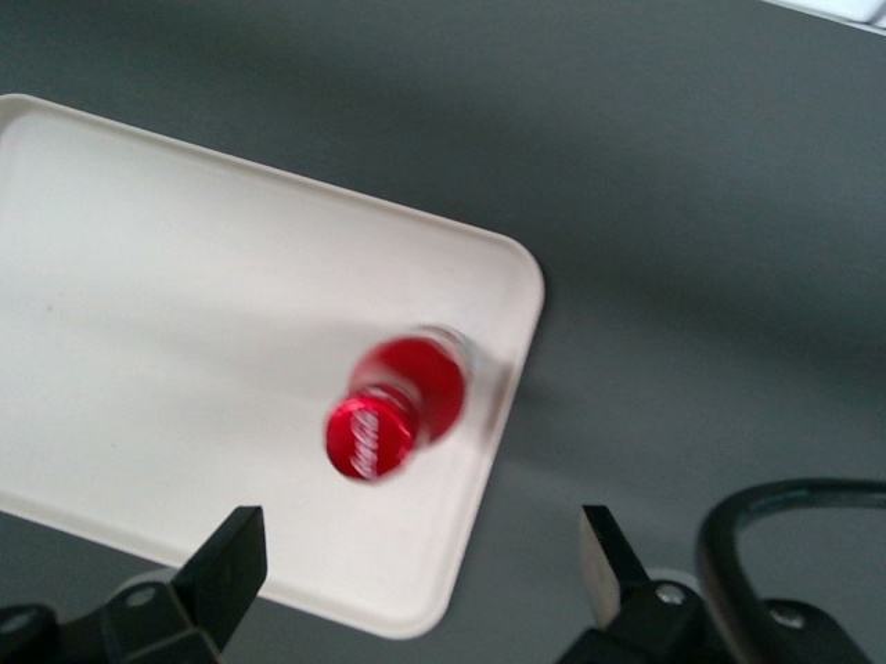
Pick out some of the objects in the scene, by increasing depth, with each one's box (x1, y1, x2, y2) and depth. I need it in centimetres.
red Coca-Cola bottle: [327, 326, 469, 481]; 22.3 cm
white plastic tray: [0, 95, 543, 638]; 35.4 cm

